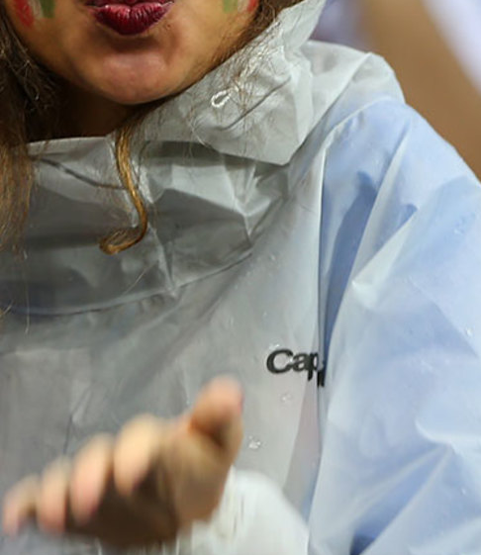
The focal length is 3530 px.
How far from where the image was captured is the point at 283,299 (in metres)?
2.92

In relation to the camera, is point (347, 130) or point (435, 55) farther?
point (435, 55)

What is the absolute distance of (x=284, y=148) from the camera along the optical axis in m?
2.92

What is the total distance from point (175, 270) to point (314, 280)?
0.14 metres

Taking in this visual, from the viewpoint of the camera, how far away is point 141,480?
2259 millimetres

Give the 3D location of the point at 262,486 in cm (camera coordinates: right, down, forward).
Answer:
(2, 14, 245)

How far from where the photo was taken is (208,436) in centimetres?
227

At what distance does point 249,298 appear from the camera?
9.69ft

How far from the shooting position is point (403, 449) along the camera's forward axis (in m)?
2.67

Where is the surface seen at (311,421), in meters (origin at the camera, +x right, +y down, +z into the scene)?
(0.06, 0.12, 2.88)

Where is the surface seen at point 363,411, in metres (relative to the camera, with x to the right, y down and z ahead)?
(0.10, 0.10, 2.75)

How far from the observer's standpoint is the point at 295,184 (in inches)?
117

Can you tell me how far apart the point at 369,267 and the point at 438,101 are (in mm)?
3268

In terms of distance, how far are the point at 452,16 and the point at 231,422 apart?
5105 millimetres

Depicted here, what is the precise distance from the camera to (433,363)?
270 centimetres

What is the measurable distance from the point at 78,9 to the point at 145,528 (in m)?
0.67

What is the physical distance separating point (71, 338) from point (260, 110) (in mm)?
296

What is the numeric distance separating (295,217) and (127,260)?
0.51 feet

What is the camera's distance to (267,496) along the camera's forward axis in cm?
244

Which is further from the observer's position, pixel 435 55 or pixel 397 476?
pixel 435 55

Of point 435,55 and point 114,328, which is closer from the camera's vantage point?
point 114,328
